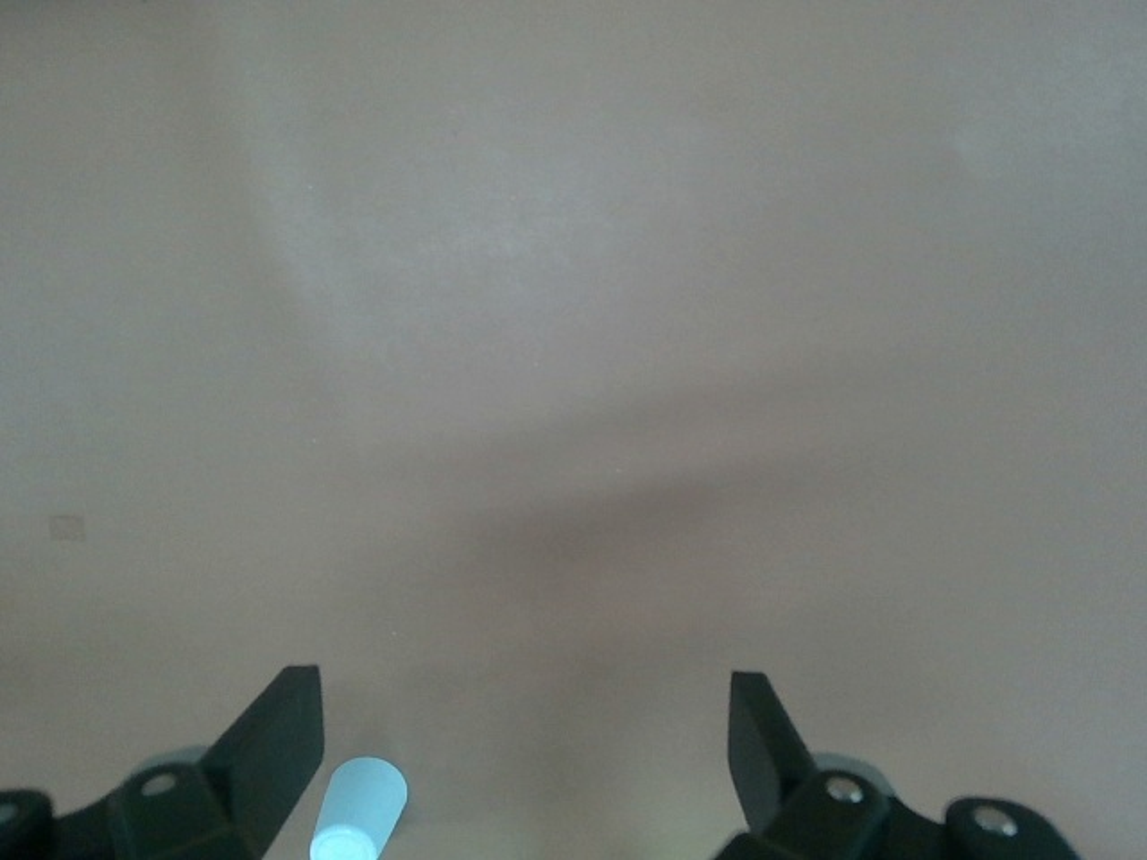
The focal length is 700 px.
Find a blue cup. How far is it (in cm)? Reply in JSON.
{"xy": [361, 808], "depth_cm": 59.2}
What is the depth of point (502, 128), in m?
0.560
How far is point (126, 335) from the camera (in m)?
0.583
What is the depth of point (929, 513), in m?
0.629
